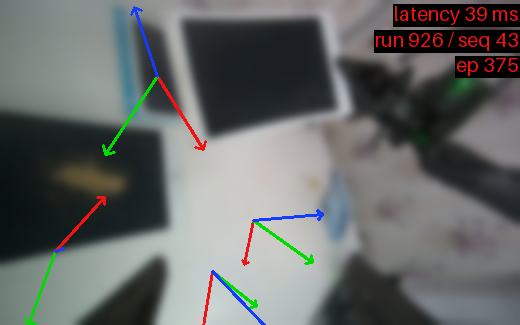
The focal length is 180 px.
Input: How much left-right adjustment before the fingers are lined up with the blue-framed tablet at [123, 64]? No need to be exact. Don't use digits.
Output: twenty centimetres left
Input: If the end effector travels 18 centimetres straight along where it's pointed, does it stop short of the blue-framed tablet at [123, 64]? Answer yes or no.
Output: yes
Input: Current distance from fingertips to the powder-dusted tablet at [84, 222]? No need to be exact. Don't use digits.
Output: twenty-one centimetres
